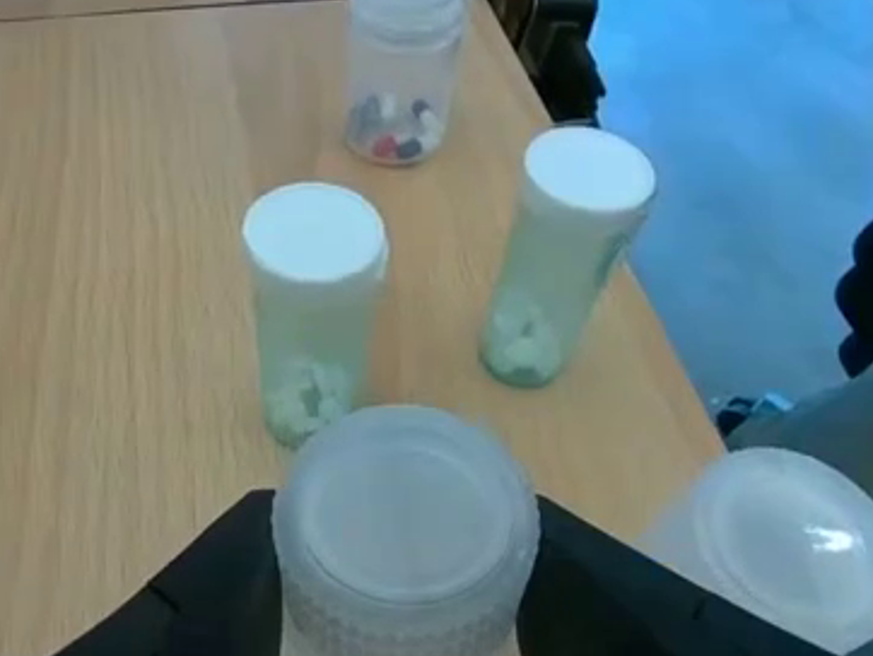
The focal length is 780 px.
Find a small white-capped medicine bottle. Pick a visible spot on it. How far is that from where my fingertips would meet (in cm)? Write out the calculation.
Where the fingertips would meet: at (402, 542), depth ≈ 11.0 cm
Small white-capped medicine bottle: at (314, 232), depth ≈ 14.5 cm
Forward = object depth - fingertip depth = 14.5 - 11.0 = 3.5 cm
Right of the fingertips ≈ -1.3 cm
Down from the fingertips ≈ -5.1 cm
Distance = sqrt(forward^2 + right^2 + down^2) = sqrt(3.5^2 + (-1.3)^2 + (-5.1)^2) = 6.3 cm
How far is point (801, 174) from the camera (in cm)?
150.7
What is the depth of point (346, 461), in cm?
9.9
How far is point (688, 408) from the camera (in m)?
0.202
